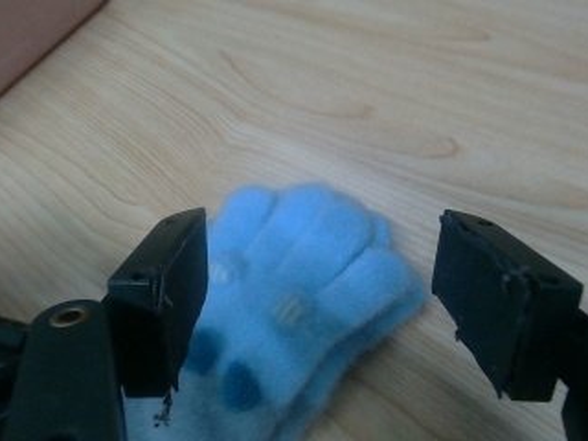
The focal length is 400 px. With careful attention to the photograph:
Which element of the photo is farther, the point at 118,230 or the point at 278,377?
the point at 118,230

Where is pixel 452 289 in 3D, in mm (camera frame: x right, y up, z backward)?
(36, -16, -92)

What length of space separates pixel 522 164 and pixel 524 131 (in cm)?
1.6

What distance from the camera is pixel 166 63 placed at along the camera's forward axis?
0.230 meters

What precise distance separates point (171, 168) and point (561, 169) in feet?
0.535

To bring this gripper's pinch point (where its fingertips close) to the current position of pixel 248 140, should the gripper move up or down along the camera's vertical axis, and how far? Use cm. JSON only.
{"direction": "up", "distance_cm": 4.4}

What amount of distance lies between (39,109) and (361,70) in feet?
0.627

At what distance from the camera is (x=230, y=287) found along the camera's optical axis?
115 mm

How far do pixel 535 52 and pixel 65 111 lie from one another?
0.246 metres

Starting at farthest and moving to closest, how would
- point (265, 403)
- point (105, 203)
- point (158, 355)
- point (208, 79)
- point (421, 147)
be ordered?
point (208, 79) → point (105, 203) → point (421, 147) → point (265, 403) → point (158, 355)

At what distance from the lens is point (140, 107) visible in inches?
8.51

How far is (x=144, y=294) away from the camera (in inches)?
2.63

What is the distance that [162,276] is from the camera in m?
0.070

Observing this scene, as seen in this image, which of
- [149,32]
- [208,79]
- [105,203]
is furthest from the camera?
[149,32]

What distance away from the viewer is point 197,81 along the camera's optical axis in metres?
0.216

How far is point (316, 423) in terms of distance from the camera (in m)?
0.127

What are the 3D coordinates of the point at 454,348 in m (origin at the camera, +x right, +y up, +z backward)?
(0.051, -0.041, -0.129)

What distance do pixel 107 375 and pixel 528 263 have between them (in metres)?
0.070

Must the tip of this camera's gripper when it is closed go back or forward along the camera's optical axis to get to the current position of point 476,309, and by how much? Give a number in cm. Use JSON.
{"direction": "back", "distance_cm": 3.0}

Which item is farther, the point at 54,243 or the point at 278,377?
the point at 54,243

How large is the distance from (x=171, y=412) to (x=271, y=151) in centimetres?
11.9

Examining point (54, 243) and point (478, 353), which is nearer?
point (478, 353)

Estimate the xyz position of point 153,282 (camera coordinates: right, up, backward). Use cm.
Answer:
(-2.4, -1.0, -6.7)

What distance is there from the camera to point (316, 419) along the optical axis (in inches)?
5.02

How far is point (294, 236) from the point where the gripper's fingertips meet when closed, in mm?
16

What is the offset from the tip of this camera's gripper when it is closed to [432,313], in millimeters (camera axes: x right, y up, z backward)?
(41, -25, -23)

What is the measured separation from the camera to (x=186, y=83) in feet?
0.712
